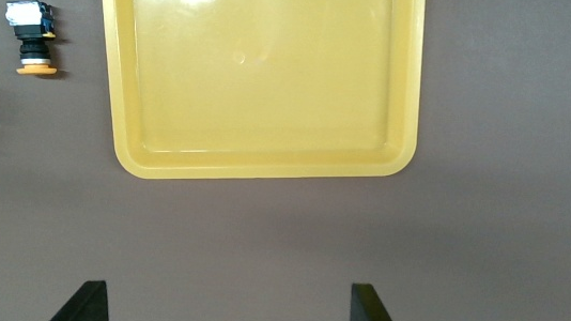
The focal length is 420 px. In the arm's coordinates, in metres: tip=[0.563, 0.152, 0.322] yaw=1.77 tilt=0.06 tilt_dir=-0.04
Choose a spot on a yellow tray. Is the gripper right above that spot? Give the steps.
Yellow tray: at (264, 49)
Spot straight below the gripper: (252, 145)
Gap right in the picture ≈ 0.015 m
Gap up in the picture ≈ 0.109 m
Picture right, in the arm's axes = (cos(yaw), sin(yaw)) = (cos(1.77), sin(1.77)) = (-0.198, 0.980)
Picture up, in the arm's axes = (-sin(yaw), cos(yaw)) = (-0.980, -0.198)
Move = gap right × picture right + gap up × picture up = 0.015 × (-0.198, 0.980) + 0.109 × (-0.980, -0.198) = (-0.110, -0.007) m
Target = tip + move = (0.563, 0.152) + (-0.110, -0.007) = (0.453, 0.145) m
Length of the move = √((-0.110)² + (-0.007)²) = 0.110 m
Lined up (within 0.02 m)? 0.110 ≥ 0.02, so no
